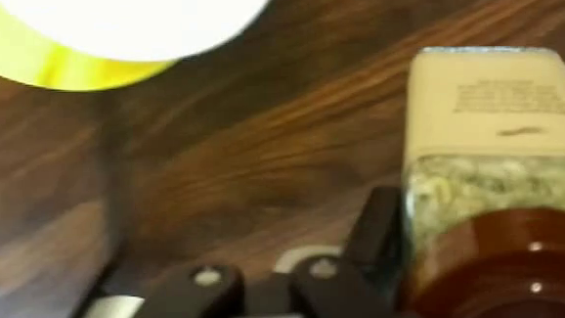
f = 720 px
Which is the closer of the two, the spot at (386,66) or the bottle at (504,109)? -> The bottle at (504,109)
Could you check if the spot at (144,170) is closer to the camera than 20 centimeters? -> No
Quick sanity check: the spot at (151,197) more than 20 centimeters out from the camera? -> Yes
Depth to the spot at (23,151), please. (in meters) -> 0.442 meters
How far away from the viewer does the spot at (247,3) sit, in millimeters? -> 226 millimeters
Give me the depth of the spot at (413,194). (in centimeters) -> 13.8 centimeters
